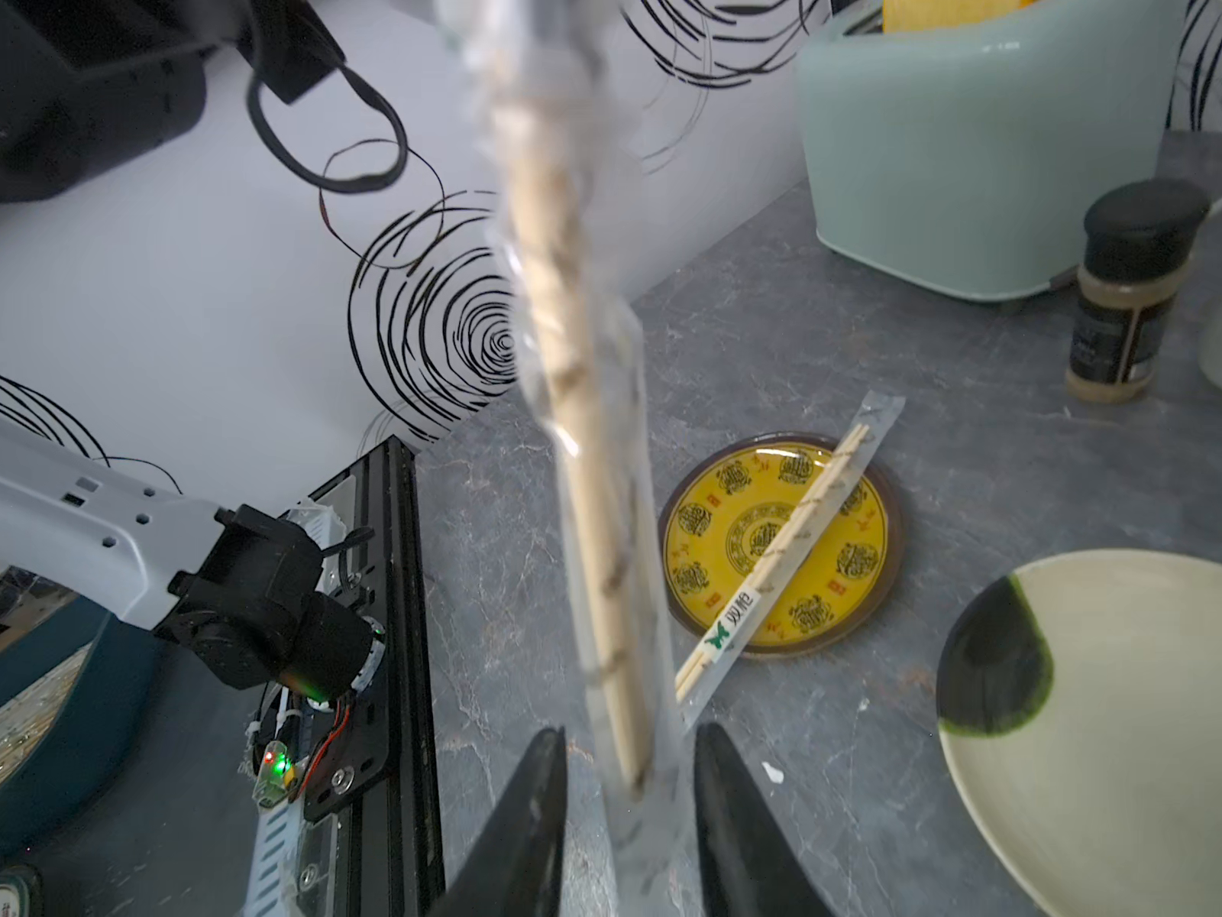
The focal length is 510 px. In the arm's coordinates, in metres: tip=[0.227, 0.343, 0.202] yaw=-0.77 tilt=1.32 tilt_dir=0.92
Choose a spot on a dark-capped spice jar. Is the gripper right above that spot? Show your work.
Dark-capped spice jar: at (1124, 293)
Spot straight below the gripper: below the picture
Error right in the picture ~ 0.210 m
Error up in the picture ~ 0.197 m
Picture right, in the arm's axes = (cos(yaw), sin(yaw)) = (cos(-0.77), sin(-0.77)) = (0.718, -0.696)
Picture up, in the arm's axes = (-sin(yaw), cos(yaw)) = (0.696, 0.718)
Move = error right * picture right + error up * picture up = 0.210 * (0.718, -0.696) + 0.197 * (0.696, 0.718) = (0.288, -0.005) m
Goal = tip + move = (0.227, 0.343) + (0.288, -0.005) = (0.515, 0.338) m
Distance to move = sqrt(0.288**2 + (-0.005)**2) = 0.288 m
Lined up (within 0.02 m)? 0.288 >= 0.02, so no
